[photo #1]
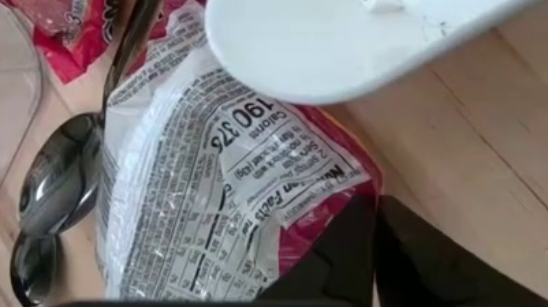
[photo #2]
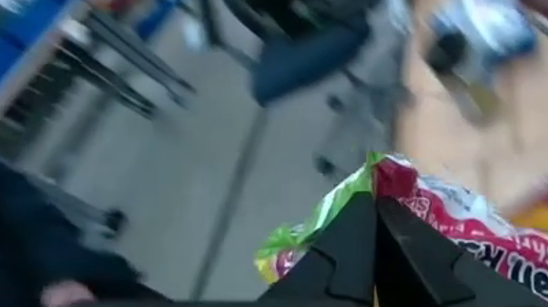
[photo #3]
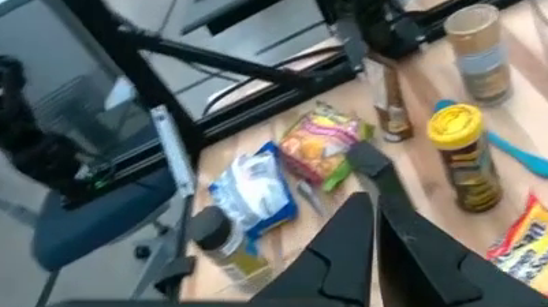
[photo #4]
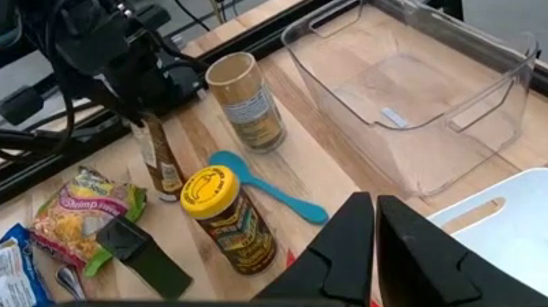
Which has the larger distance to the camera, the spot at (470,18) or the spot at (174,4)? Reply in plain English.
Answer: Of the two, the spot at (470,18) and the spot at (174,4), the farther is the spot at (174,4).
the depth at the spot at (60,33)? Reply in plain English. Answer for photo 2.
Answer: The camera sees the spot at (60,33) at a depth of 288.5 cm.
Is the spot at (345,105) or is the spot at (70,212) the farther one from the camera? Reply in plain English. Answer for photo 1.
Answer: Between the spot at (345,105) and the spot at (70,212), the more distant from the lens is the spot at (70,212).
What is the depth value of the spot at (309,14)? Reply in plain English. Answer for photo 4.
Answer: The depth of the spot at (309,14) is 72.5 cm.
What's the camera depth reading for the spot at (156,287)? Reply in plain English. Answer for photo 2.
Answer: The picture puts the spot at (156,287) at a depth of 225.2 cm.
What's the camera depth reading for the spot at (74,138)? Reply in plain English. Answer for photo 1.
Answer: In camera coordinates, the spot at (74,138) has a depth of 21.8 cm.
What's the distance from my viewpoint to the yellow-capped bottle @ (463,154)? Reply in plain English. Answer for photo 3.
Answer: By my estimate, the yellow-capped bottle @ (463,154) is 38.0 cm from the camera.
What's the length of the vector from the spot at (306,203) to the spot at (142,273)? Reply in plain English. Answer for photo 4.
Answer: distance from the spot at (306,203) to the spot at (142,273) is roughly 16.8 cm
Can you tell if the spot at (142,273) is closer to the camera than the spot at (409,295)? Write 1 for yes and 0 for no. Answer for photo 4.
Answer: 0
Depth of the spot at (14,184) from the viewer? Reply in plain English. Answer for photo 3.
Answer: The distance between the lens and the spot at (14,184) is 257.2 cm.
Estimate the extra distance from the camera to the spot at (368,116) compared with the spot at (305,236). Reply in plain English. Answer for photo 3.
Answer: The spot at (368,116) is farther from the camera than the spot at (305,236) by 10.5 cm.
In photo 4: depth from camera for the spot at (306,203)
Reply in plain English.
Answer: The depth at the spot at (306,203) is 47.1 cm.
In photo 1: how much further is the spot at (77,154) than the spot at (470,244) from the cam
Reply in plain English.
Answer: Compared with the spot at (470,244), the spot at (77,154) is farther from the lens by 7.8 cm.
